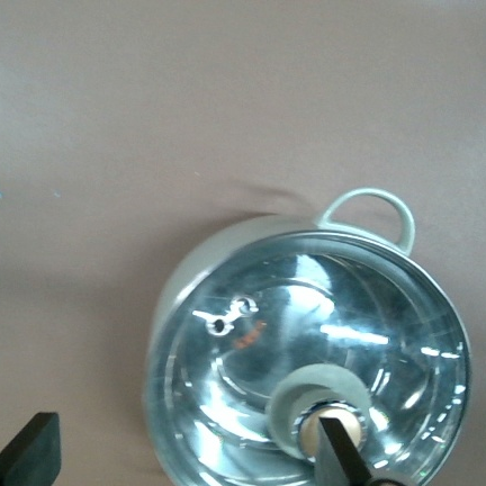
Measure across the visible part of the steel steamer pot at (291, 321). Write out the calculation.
Physical size ≈ 23.2 cm
Edges: (149, 432), (449, 302)
Apparent size = √((449 − 149)² + (432 − 302)²) = 327 px
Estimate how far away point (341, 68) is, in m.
0.406
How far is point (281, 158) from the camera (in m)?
0.418
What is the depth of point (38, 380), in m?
0.444
